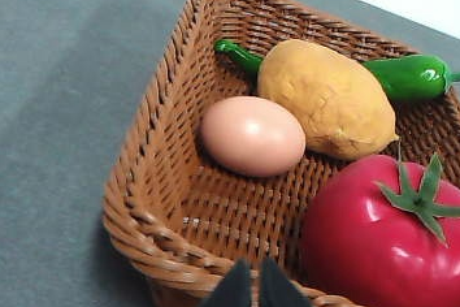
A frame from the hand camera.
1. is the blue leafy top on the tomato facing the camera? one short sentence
The tomato's leafy top is green, not blue, and it is visible to the camera.
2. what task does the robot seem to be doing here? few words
Picking or placing food items in a basket
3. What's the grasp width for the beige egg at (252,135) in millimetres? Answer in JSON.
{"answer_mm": 58}
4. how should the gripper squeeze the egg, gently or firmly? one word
Gently
